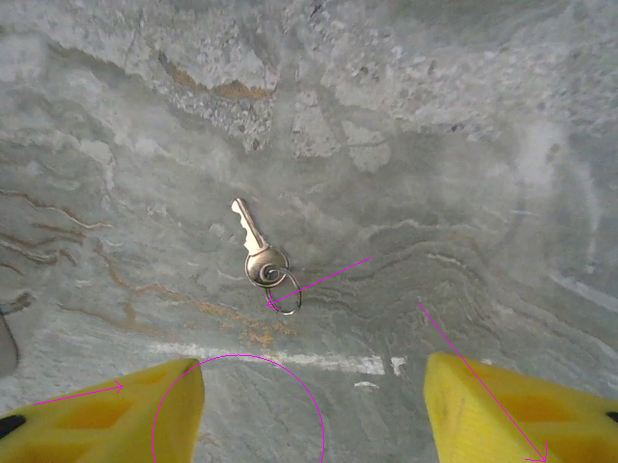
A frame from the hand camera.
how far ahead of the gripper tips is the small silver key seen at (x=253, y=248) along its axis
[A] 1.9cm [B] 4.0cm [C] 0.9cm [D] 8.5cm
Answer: B
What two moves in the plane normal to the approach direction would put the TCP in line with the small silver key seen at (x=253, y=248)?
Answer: left: 1.9cm, up: 1.4cm
